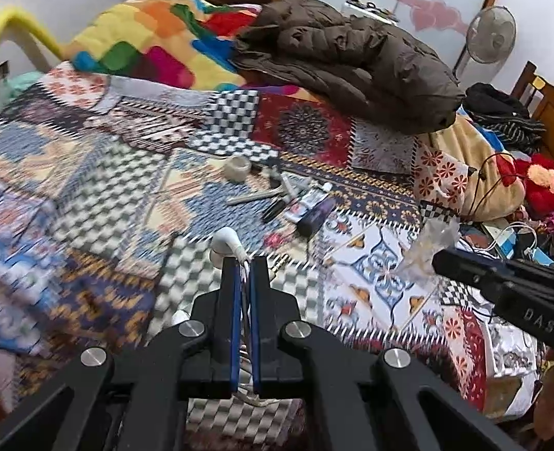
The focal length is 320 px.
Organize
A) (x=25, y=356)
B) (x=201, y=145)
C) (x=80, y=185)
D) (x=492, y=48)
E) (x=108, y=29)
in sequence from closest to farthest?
(x=25, y=356) < (x=80, y=185) < (x=201, y=145) < (x=108, y=29) < (x=492, y=48)

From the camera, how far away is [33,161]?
0.35 m

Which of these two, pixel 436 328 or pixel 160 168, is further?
pixel 160 168

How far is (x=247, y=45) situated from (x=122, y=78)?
32.3 cm

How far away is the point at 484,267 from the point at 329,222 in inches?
12.32

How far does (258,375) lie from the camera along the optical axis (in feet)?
0.23

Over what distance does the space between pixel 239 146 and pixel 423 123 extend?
37.2 cm

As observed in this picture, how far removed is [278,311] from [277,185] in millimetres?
412

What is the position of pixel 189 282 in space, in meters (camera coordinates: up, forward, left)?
(-0.066, 0.349, 0.098)

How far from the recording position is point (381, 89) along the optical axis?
0.57 m

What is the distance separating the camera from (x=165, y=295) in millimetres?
331

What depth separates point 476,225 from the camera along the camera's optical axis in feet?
2.53

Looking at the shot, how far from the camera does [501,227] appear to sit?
813 mm

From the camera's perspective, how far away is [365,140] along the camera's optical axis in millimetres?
631

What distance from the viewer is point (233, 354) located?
76 millimetres

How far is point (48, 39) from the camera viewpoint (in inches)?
36.74

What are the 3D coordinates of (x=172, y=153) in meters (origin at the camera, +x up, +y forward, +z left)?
(0.115, 0.485, 0.169)

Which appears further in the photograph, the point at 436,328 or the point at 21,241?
the point at 436,328

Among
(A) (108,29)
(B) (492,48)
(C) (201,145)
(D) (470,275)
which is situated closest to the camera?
(D) (470,275)

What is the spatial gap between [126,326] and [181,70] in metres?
0.58

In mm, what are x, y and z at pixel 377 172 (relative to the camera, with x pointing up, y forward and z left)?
(108, 647, -217)

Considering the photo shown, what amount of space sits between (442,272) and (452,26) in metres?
2.51

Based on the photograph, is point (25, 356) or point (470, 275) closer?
point (470, 275)
